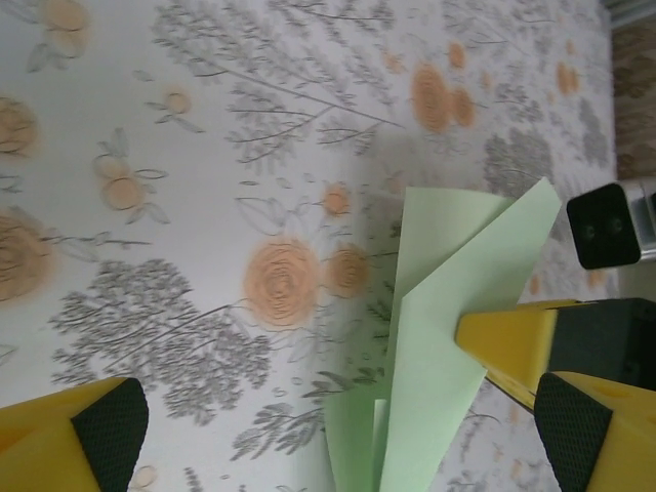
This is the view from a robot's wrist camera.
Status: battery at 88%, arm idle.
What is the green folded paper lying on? The green folded paper is lying on a white surface with a floral pattern.
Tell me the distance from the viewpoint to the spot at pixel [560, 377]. That's 84 millimetres.
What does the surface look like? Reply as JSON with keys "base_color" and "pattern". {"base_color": "white", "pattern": "orange flowers and grey leaves"}
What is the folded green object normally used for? It looks like a paper plane, which is normally thrown to glide through the air for fun.
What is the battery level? The battery level is 88%.
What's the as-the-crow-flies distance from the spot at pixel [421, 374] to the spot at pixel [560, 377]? I get 101 millimetres.
